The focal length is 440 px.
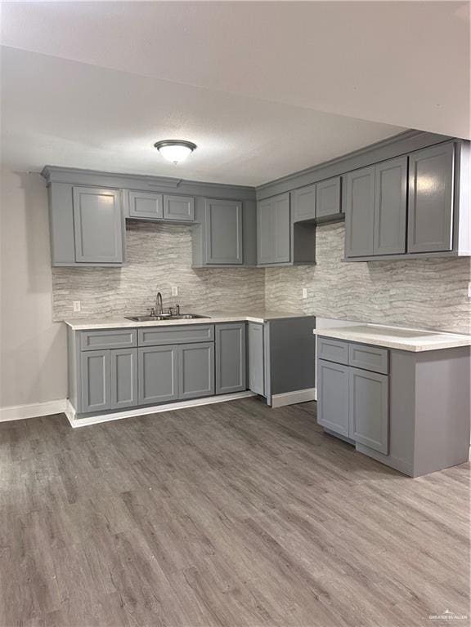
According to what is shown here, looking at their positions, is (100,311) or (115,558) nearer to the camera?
(115,558)

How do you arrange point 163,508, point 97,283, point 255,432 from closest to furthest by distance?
point 163,508, point 255,432, point 97,283

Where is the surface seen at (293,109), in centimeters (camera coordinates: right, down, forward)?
(36, -127, 275)

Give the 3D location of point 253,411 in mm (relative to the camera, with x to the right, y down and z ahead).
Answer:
(176, 987, 4430)

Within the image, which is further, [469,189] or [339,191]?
[339,191]

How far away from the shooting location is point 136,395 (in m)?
4.29

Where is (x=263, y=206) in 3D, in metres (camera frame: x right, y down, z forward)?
(0.32, -1.24, 5.09)

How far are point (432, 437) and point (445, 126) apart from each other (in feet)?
6.51

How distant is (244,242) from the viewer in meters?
5.15

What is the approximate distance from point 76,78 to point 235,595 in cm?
259

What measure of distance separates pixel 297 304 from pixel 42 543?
3543 millimetres

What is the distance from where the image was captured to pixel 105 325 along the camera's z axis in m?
4.07

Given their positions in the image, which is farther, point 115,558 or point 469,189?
point 469,189

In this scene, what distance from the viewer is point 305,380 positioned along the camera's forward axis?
4727 mm

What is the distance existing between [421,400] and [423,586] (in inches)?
49.3

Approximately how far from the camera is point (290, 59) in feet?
5.58

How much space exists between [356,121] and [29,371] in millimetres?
3704

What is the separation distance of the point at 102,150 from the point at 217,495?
2.77 metres

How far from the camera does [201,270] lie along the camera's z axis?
17.2ft

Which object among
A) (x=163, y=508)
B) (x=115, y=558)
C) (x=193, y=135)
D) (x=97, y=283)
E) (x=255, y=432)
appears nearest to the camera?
(x=115, y=558)

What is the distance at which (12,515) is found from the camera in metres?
2.55

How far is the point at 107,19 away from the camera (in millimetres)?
1421

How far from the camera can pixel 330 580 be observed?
6.52 ft
